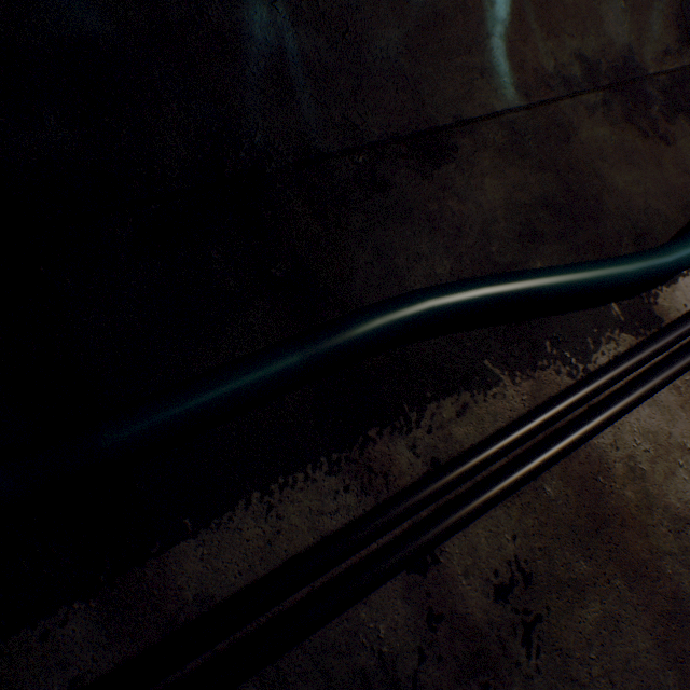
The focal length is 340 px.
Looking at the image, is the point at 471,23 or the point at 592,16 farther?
the point at 592,16

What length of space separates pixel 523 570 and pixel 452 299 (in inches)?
32.2

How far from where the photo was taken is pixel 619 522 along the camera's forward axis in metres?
1.10

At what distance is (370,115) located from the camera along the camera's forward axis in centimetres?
125

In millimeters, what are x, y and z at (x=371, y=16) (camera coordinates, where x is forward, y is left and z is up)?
(1238, -95, 1178)

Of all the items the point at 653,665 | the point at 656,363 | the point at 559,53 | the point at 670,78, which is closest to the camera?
the point at 653,665

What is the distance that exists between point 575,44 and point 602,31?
0.21 m

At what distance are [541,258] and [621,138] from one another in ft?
2.84

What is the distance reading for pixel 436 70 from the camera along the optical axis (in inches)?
52.8

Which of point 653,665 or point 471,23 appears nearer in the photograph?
point 653,665

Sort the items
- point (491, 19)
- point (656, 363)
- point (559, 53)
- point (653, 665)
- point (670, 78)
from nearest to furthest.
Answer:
point (653, 665) < point (656, 363) < point (491, 19) < point (559, 53) < point (670, 78)

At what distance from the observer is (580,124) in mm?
1559

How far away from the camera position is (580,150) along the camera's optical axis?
1.53m

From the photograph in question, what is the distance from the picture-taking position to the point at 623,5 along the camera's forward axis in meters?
1.68

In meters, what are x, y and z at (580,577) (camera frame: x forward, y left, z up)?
(1.03, -0.70, -0.69)

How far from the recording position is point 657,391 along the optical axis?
46.7 inches

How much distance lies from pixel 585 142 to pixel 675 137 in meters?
0.60

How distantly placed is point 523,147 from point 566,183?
24 cm

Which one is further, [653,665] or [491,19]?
[491,19]

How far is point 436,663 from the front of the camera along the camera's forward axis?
2.93ft

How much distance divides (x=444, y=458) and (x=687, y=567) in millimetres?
872

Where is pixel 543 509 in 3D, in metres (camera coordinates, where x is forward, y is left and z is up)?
(1.07, -0.61, -0.51)

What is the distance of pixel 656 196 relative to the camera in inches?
62.4
